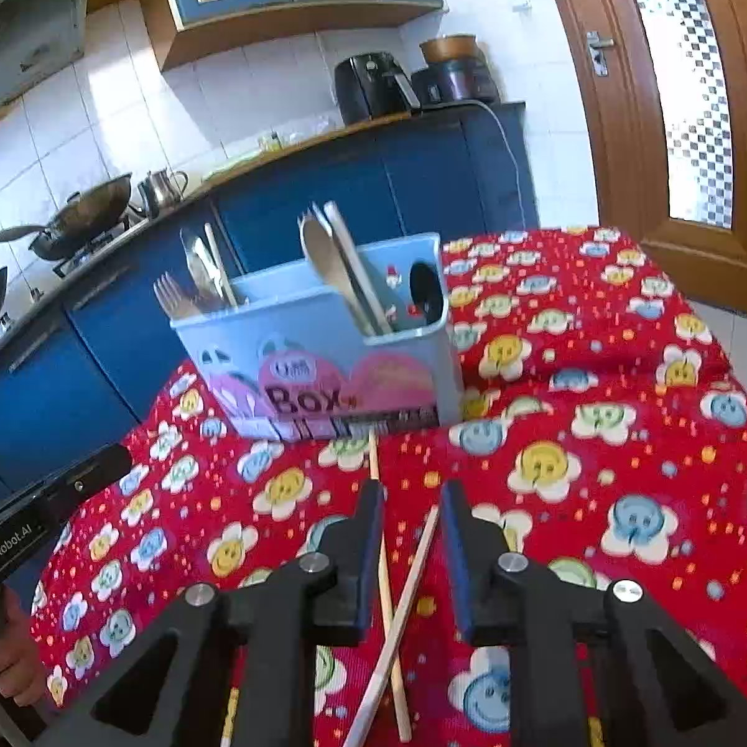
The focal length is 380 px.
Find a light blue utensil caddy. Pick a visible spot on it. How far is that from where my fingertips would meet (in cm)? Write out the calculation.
Where the fingertips would meet: pixel (412, 499), depth ~ 12.9 cm
Light blue utensil caddy: pixel (288, 364), depth ~ 22.4 cm
Ahead = object depth - fingertip depth = 22.4 - 12.9 = 9.5 cm
Right of the fingertips ~ -7.5 cm
Down from the fingertips ~ -5.4 cm
Distance = sqrt(ahead**2 + right**2 + down**2) = sqrt(9.5**2 + (-7.5)**2 + (-5.4)**2) = 13.3 cm
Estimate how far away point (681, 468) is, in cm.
16.2
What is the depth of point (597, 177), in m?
1.146
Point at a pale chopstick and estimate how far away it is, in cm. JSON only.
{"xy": [371, 698], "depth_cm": 11.9}
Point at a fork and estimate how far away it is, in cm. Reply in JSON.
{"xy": [178, 305], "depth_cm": 23.9}
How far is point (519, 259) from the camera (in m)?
0.399
